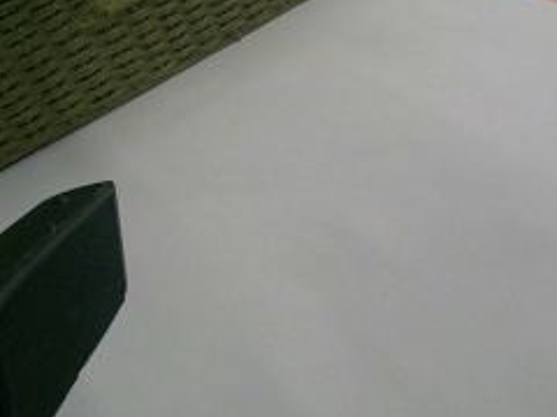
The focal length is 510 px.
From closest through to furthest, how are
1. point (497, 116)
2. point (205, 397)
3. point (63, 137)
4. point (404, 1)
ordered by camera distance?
point (205, 397) → point (497, 116) → point (63, 137) → point (404, 1)

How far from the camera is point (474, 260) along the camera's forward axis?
0.882 feet

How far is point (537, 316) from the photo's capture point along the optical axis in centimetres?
24.4

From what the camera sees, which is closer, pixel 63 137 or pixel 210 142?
pixel 210 142

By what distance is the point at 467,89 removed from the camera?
348 mm

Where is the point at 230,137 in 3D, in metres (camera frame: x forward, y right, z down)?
(0.361, -0.033, -0.051)

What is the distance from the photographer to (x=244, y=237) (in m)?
0.307

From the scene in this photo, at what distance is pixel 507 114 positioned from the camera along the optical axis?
32.7 cm

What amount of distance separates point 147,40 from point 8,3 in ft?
0.320

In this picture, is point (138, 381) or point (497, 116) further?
point (497, 116)

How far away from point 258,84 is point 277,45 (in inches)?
2.01

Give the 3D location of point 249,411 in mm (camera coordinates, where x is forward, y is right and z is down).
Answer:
(245, -13, 96)

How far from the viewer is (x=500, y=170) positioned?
0.301m

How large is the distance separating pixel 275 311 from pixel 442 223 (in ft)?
0.351

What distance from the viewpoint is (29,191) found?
0.364 meters

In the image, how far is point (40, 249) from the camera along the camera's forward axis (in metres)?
0.071

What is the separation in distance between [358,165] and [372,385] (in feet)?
0.458

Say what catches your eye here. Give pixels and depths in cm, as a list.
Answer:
- basket (93, 31): 36.4 cm
